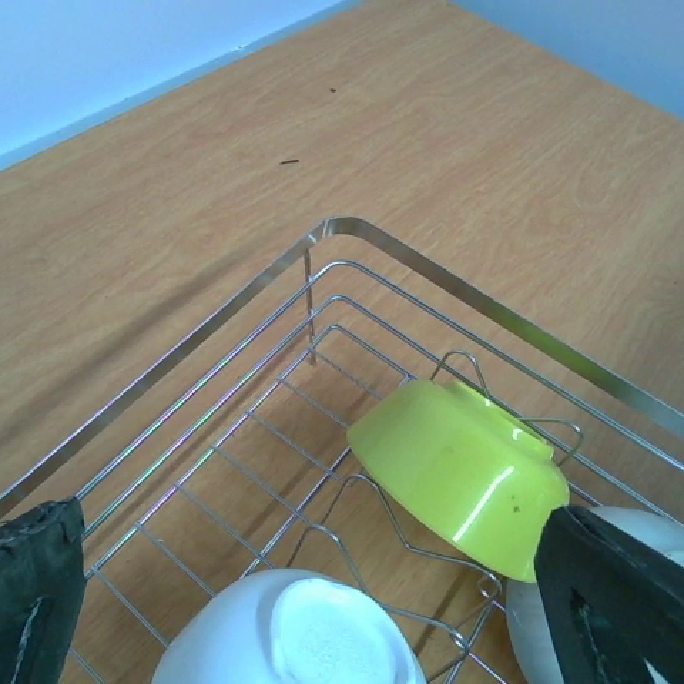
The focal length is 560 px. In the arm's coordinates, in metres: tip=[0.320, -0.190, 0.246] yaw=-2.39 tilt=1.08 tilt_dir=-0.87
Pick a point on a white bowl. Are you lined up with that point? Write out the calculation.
White bowl: at (281, 626)
Where the gripper would land if lowered vertically: (282, 635)
Offset right in the image ≈ -0.001 m
Offset up in the image ≈ 0.002 m
Image right, in the arm's axes = (cos(yaw), sin(yaw)) = (cos(-2.39), sin(-2.39)) = (-0.731, -0.683)
Image up, in the arm's axes = (-sin(yaw), cos(yaw)) = (0.683, -0.731)
Move = offset right · image right + offset up · image up = -0.001 · (-0.731, -0.683) + 0.002 · (0.683, -0.731) = (0.002, -0.001) m
Goal = tip + move = (0.320, -0.190) + (0.002, -0.001) = (0.322, -0.191) m
Distance to move = √(0.002² + (-0.001)²) = 0.002 m
Lined up (within 0.02 m)? 0.002 < 0.02, so yes
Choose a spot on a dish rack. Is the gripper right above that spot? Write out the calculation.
Dish rack: at (234, 483)
Where the gripper would land if lowered vertically: (282, 635)
Offset right in the image ≈ -0.029 m
Offset up in the image ≈ 0.097 m
Image right, in the arm's axes = (cos(yaw), sin(yaw)) = (cos(-2.39), sin(-2.39)) = (-0.731, -0.683)
Image up, in the arm's axes = (-sin(yaw), cos(yaw)) = (0.683, -0.731)
Move = offset right · image right + offset up · image up = -0.029 · (-0.731, -0.683) + 0.097 · (0.683, -0.731) = (0.087, -0.051) m
Goal = tip + move = (0.320, -0.190) + (0.087, -0.051) = (0.407, -0.241) m
Distance to move = √(0.087² + (-0.051)²) = 0.101 m
Lined up (within 0.02 m)? 0.101 ≥ 0.02, so no
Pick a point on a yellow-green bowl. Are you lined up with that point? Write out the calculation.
Yellow-green bowl: at (452, 456)
Where the gripper would land if lowered vertically: (282, 635)
Offset right in the image ≈ 0.068 m
Offset up in the image ≈ 0.068 m
Image right, in the arm's axes = (cos(yaw), sin(yaw)) = (cos(-2.39), sin(-2.39)) = (-0.731, -0.683)
Image up, in the arm's axes = (-sin(yaw), cos(yaw)) = (0.683, -0.731)
Move = offset right · image right + offset up · image up = 0.068 · (-0.731, -0.683) + 0.068 · (0.683, -0.731) = (-0.003, -0.096) m
Goal = tip + move = (0.320, -0.190) + (-0.003, -0.096) = (0.317, -0.286) m
Distance to move = √((-0.003)² + (-0.096)²) = 0.096 m
Lined up (within 0.02 m)? 0.096 ≥ 0.02, so no
